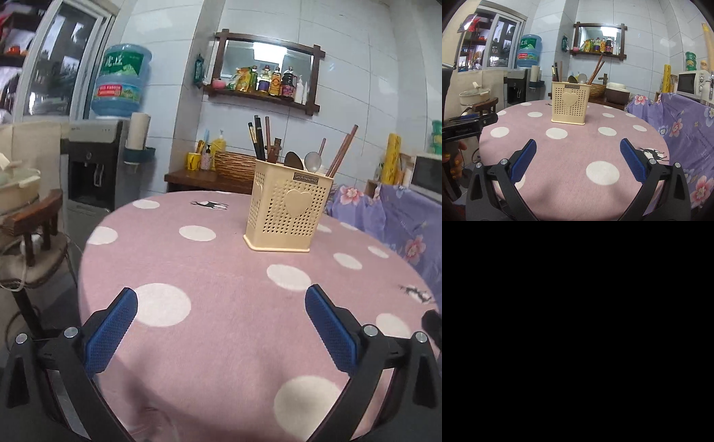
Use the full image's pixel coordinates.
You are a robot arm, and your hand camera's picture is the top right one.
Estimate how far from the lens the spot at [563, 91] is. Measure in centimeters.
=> 36.3 cm
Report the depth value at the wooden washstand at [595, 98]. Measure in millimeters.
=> 1005 mm
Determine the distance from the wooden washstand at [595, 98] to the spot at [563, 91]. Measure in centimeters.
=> 67.8 cm
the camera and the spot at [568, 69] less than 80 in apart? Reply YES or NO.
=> YES
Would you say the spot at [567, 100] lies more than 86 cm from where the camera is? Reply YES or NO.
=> NO
